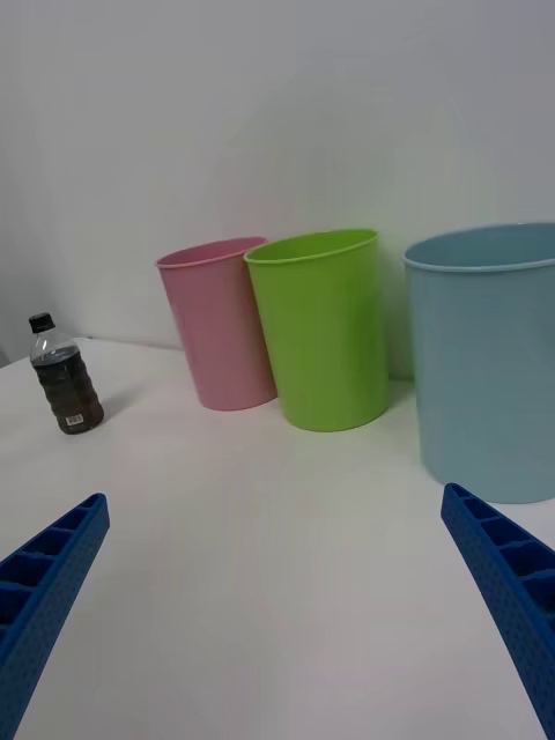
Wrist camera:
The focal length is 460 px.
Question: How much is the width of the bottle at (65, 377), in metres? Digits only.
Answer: 0.065

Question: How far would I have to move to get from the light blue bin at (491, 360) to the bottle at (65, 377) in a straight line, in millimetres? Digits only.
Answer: 536

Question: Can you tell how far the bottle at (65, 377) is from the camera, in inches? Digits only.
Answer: 24.7

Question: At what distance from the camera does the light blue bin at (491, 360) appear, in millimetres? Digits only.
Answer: 335

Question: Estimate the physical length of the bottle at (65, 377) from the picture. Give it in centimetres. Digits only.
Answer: 18.0

